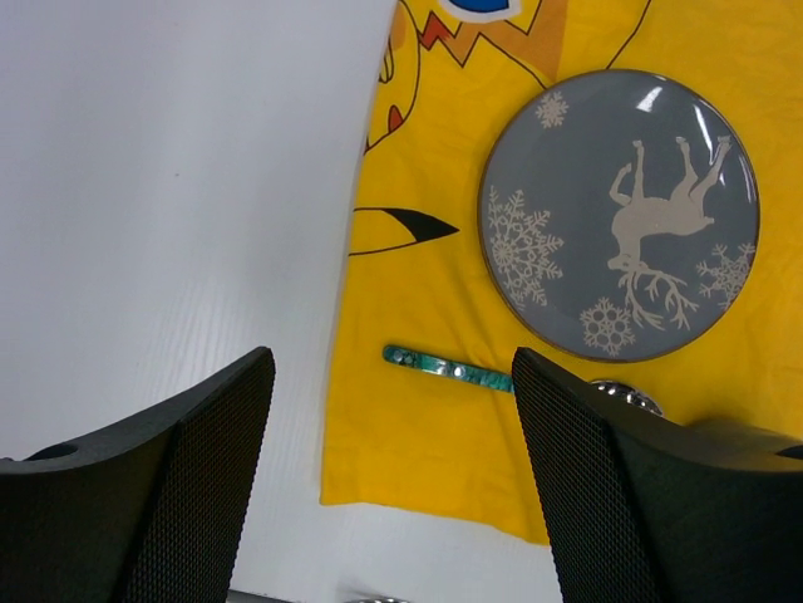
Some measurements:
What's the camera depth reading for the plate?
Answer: 37 centimetres
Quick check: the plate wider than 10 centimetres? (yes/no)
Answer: yes
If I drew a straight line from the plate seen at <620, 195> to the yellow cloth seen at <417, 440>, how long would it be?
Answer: 24 centimetres
